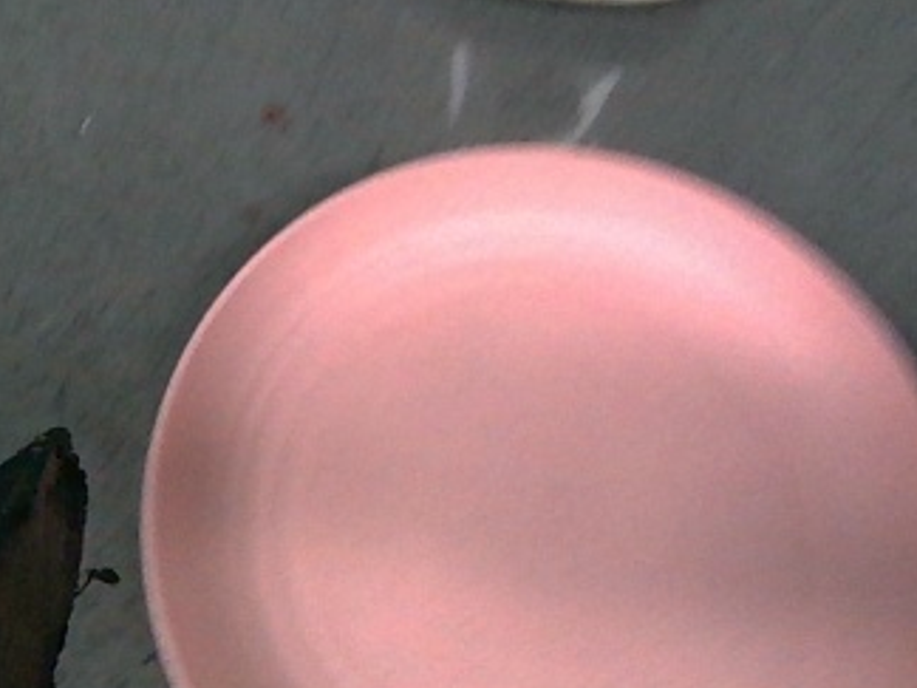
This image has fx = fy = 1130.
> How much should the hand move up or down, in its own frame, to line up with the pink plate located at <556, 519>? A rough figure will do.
6 inches down.
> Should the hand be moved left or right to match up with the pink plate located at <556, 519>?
Right.
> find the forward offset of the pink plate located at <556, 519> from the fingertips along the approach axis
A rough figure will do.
7 inches.
